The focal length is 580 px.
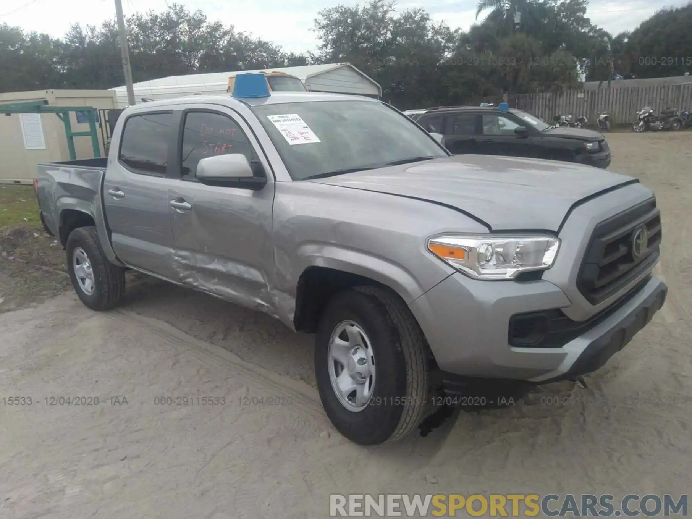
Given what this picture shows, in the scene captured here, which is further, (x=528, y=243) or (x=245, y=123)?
(x=245, y=123)

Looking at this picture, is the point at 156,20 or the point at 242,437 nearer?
the point at 242,437

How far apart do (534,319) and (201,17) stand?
48240 millimetres

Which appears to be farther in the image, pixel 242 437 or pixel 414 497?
pixel 242 437

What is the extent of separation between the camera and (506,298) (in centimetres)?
245

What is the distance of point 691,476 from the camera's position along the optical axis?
2803 millimetres

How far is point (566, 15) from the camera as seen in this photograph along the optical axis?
42492mm

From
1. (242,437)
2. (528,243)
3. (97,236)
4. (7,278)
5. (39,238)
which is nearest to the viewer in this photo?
(528,243)

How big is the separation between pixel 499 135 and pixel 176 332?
8052mm

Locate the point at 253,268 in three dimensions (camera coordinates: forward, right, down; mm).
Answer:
(3601, -577, 55)

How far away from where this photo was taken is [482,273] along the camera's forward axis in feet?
8.24

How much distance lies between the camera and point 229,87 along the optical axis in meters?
10.6

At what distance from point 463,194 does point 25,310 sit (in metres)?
4.84

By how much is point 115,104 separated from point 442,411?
15.3 meters

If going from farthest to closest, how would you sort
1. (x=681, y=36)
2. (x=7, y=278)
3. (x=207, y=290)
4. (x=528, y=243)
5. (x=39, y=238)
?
(x=681, y=36) → (x=39, y=238) → (x=7, y=278) → (x=207, y=290) → (x=528, y=243)

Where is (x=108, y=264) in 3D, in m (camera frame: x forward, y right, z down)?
(5.26, -2.18, 0.05)

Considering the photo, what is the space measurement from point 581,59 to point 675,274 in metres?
41.2

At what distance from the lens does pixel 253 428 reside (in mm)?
3463

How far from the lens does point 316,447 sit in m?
3.23

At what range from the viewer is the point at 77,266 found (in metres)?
5.63

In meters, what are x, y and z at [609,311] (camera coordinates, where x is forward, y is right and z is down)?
(2.88, 1.31, 0.26)

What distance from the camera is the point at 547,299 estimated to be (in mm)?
2491

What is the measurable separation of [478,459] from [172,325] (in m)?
3.11
